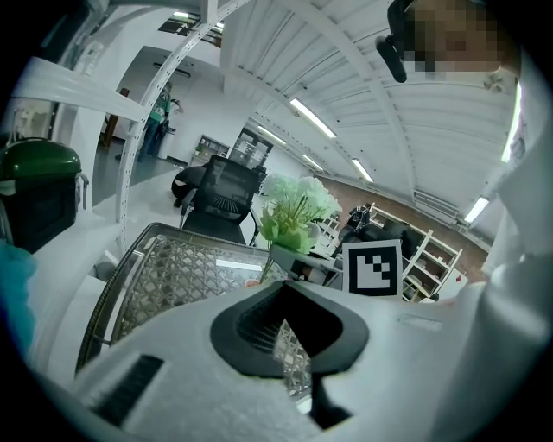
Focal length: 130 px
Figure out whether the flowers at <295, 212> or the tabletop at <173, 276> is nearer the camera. the flowers
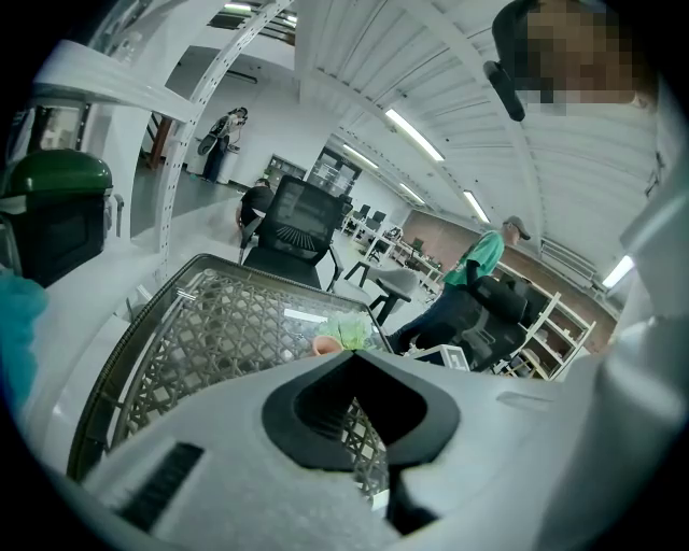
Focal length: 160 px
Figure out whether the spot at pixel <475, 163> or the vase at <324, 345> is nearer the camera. the vase at <324, 345>
